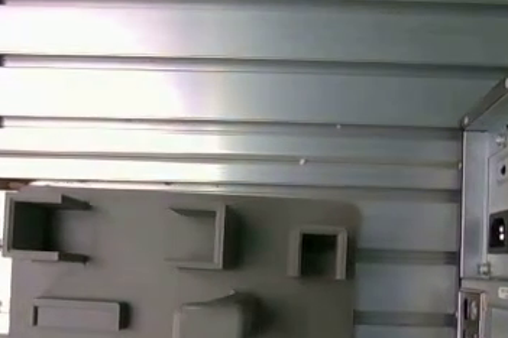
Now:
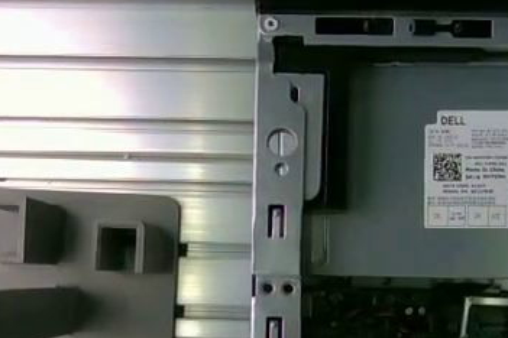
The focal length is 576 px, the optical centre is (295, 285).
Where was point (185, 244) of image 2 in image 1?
[362, 250]
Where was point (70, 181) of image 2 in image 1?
[244, 185]
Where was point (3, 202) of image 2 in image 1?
[196, 208]
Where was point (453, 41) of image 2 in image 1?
out of view
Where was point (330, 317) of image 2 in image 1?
out of view
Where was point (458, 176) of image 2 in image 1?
out of view
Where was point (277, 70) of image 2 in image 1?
out of view
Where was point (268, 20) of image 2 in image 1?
out of view
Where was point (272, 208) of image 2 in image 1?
out of view
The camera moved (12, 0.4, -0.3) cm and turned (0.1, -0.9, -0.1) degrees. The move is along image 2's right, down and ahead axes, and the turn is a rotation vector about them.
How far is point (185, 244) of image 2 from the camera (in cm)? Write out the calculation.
Same point in image 1: (362, 250)
Lens distortion: small
With the camera's turn undone = (362, 250) rotated by (-0.1, 0.9, 0.1) degrees = (371, 251)
Shift in x = 371 - 185 = 186 px
Pixels from centre = 371 - 295 = 76 px
Depth = (focal length * move right - pixels from centre * move ahead) / shift = (576 * 12 - 76 * (-0.3)) / 186 = (6912 - (-22.8)) / 186 = 6934.8 / 186 = 37.3 cm
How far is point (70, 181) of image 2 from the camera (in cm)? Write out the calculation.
Same point in image 1: (244, 185)
Lens distortion: small
With the camera's turn undone = (244, 185) rotated by (-0.1, 0.9, 0.1) degrees = (253, 186)
Shift in x = 253 - 70 = 183 px
Pixels from centre = 253 - 295 = -42 px
Depth = (focal length * move right - pixels from centre * move ahead) / shift = (576 * 12 - (-42) * (-0.3)) / 183 = (6912 - 12.6) / 183 = 6899.4 / 183 = 37.7 cm
